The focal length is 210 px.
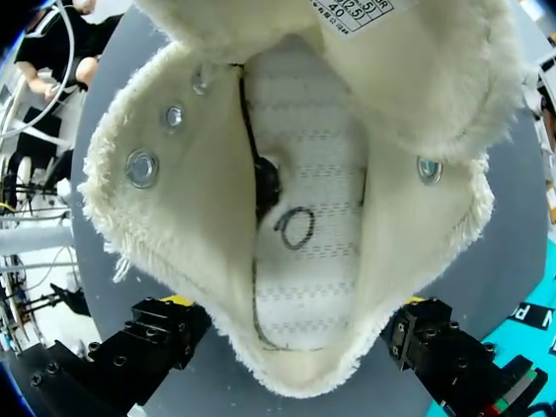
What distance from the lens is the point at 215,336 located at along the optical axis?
13.0 cm

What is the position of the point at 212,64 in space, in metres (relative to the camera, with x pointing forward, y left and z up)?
(0.055, 0.023, 0.048)

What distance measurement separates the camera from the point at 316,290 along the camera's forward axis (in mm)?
119

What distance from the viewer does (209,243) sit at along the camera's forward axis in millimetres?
74

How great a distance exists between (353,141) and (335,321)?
116mm

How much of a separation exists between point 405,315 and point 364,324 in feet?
0.059

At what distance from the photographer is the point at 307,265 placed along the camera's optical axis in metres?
0.120

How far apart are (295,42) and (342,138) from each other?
0.092 metres

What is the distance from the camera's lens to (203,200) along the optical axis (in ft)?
0.239

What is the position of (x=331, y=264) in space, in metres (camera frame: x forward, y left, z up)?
(0.119, -0.032, -0.033)

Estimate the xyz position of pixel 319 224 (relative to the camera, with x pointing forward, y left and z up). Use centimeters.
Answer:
(12.1, -2.4, -0.9)

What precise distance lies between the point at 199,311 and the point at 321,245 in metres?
0.077

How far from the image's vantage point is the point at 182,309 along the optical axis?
0.248 ft

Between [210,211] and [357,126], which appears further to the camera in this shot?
[357,126]

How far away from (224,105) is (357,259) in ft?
0.361

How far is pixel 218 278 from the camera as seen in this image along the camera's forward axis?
0.079m

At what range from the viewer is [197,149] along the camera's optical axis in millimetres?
67

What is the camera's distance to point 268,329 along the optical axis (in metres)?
0.119

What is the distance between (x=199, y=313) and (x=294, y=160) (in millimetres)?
100

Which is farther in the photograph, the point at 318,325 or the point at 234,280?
the point at 318,325

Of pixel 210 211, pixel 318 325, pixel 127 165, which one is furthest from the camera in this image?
pixel 318 325

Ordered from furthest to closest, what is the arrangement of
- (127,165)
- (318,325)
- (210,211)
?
(318,325), (210,211), (127,165)

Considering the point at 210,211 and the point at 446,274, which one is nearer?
the point at 210,211
